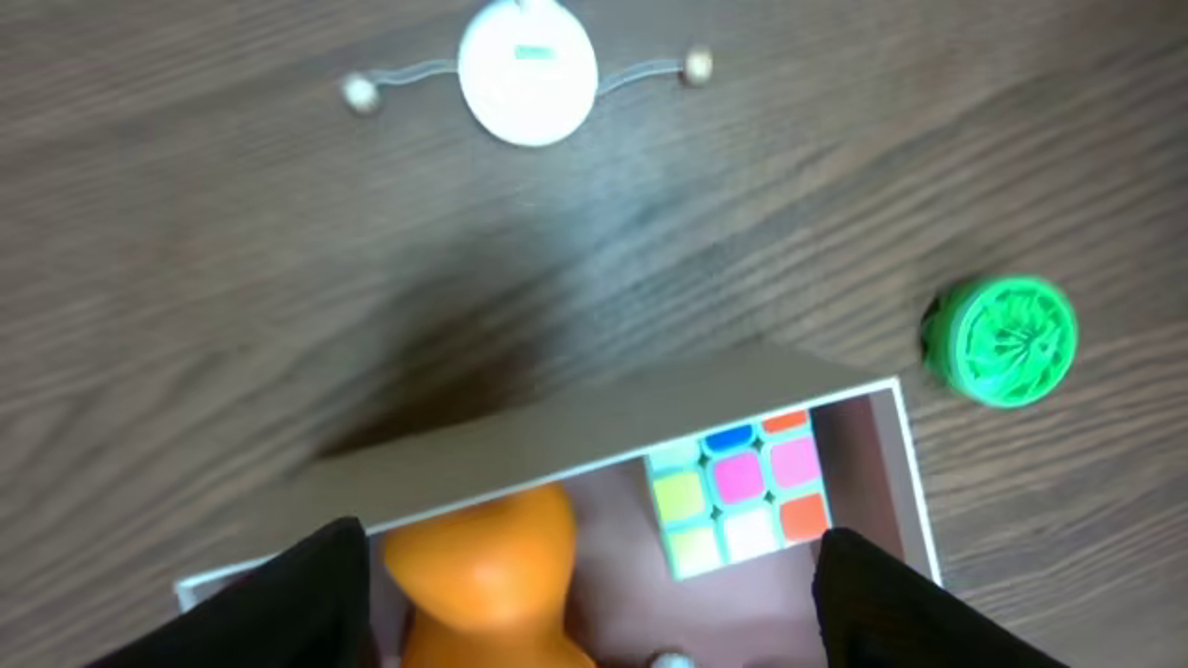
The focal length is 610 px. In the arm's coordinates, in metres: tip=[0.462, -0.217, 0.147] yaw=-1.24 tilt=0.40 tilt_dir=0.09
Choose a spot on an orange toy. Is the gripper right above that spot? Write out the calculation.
Orange toy: at (479, 563)
Where the gripper would land: (564, 426)
Gap right in the image ≈ -0.025 m
Gap up in the image ≈ -0.043 m
Image right, in the arm's axes = (cos(yaw), sin(yaw)) = (cos(-1.24), sin(-1.24)) = (0.325, -0.946)
Image up, in the arm's axes = (-sin(yaw), cos(yaw)) = (0.946, 0.325)
Move = gap right * image right + gap up * image up = -0.025 * (0.325, -0.946) + (-0.043) * (0.946, 0.325) = (-0.049, 0.010) m
Goal = tip + move = (0.462, -0.217) + (-0.049, 0.010) = (0.413, -0.207) m
Length of the move = sqrt((-0.049)^2 + 0.010^2) = 0.050 m
Lined up (within 0.02 m)? 0.050 >= 0.02, so no
